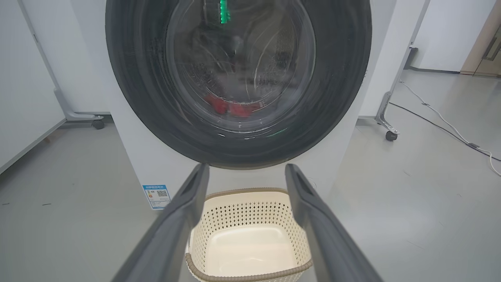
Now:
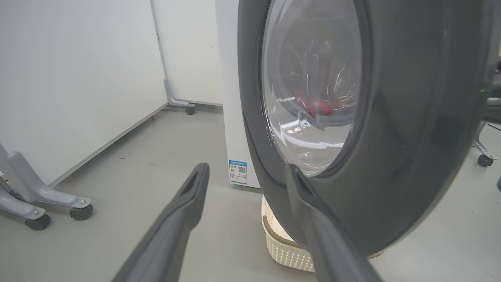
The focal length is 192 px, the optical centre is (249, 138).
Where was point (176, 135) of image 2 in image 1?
[80, 159]
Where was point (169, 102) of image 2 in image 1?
[67, 117]
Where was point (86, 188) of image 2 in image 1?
out of view
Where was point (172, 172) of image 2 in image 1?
[76, 210]
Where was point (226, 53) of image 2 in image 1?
[101, 57]
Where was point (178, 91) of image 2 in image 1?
[76, 102]
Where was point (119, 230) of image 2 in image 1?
out of view
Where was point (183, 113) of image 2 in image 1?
[89, 128]
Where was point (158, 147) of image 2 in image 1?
[55, 179]
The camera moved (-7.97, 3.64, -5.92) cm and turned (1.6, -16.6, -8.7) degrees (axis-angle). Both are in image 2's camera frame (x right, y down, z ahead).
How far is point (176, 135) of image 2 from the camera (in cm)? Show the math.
Same point in image 1: (80, 159)
Lens distortion: too large to triangulate
Depth ~ 102.0 cm
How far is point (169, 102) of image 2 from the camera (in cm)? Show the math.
Same point in image 1: (67, 117)
Lens distortion: too large to triangulate
Depth ~ 122.3 cm
